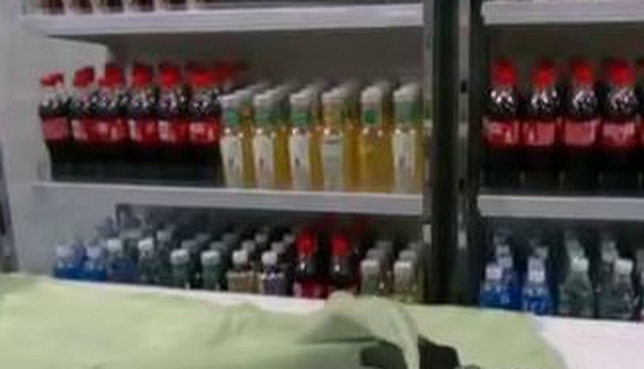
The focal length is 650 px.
**Depth of the spot at x=352, y=24 from the viewer, in m?**
1.23 metres.

**Is the spot at x=123, y=311 out past 0.2 metres from the camera?**
Yes.

**Tell which is farther away: the spot at x=12, y=43 or the spot at x=580, y=280.**
The spot at x=12, y=43.

**Is the spot at x=229, y=276 nearer than 0.8 metres to the camera or not?**
No.

**Which is farther out, the spot at x=92, y=139 or the spot at x=426, y=145?**
The spot at x=92, y=139.

